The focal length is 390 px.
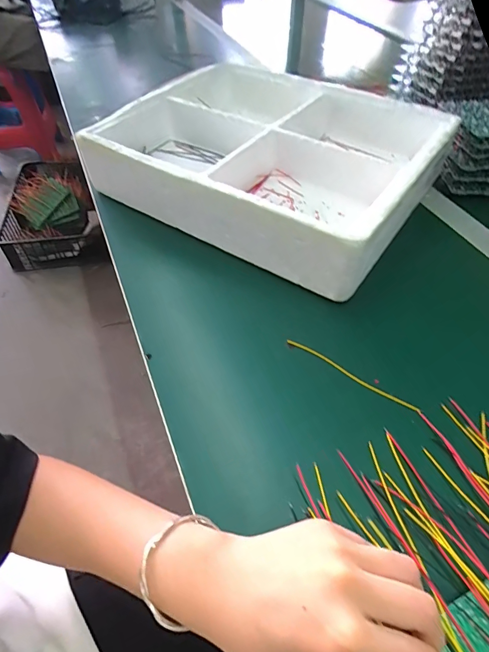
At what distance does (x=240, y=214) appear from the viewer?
0.393m

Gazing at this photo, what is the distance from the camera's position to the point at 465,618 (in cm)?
22.6

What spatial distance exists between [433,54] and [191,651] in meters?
0.804

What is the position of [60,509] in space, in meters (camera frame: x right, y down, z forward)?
(-0.131, 0.131, 0.280)

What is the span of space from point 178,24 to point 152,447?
122.8cm

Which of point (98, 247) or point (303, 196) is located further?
point (98, 247)

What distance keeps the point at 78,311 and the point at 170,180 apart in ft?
4.012

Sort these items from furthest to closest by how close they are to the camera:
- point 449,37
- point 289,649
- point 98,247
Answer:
point 98,247 → point 449,37 → point 289,649

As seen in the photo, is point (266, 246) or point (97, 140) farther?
point (97, 140)

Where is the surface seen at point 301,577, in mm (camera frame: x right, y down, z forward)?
(29, 126, 196)

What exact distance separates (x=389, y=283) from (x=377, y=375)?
10.2 cm

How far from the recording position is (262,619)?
193 mm

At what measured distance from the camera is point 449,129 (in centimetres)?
47.1

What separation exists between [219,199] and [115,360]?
1268mm

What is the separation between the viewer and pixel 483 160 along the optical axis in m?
0.503

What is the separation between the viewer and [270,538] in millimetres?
227

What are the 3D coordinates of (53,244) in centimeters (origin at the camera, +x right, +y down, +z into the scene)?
(-77.2, -32.9, 158.0)

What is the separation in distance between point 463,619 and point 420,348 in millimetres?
257

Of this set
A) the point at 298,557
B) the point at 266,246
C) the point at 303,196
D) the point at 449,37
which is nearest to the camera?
the point at 298,557

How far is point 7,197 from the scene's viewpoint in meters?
1.733

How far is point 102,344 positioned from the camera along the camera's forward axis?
1.531 meters

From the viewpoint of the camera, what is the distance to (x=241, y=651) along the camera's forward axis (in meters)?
0.203

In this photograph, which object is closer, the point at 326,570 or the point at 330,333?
the point at 326,570
